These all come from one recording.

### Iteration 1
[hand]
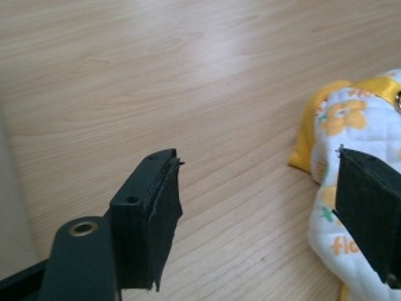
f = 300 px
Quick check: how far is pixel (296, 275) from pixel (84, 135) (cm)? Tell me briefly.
About 17.5 cm.

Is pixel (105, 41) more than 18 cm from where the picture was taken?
yes

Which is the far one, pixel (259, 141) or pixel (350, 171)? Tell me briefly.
Pixel (259, 141).


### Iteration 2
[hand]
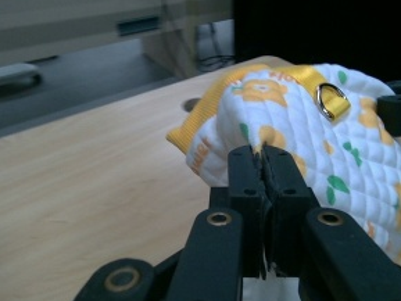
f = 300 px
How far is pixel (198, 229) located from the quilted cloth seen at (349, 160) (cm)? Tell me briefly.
Approximately 12.1 cm.

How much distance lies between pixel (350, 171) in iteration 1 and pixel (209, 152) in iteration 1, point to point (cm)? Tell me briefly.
Just about 13.8 cm.

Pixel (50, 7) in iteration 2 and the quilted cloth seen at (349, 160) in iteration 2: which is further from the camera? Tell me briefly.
Pixel (50, 7) in iteration 2 is more distant.

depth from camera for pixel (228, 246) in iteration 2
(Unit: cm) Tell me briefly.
About 6.1 cm from the camera.

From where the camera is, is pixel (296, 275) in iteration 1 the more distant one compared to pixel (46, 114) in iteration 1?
no

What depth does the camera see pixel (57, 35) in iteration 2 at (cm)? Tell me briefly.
That's 122.6 cm.

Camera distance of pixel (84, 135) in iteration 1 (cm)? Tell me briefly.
Its depth is about 23.1 cm.

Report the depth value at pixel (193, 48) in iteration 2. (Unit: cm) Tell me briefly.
Close to 156.9 cm.

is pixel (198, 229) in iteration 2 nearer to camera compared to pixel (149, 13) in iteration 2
yes

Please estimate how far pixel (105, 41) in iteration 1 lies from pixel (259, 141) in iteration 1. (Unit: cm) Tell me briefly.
18.6 cm or so.

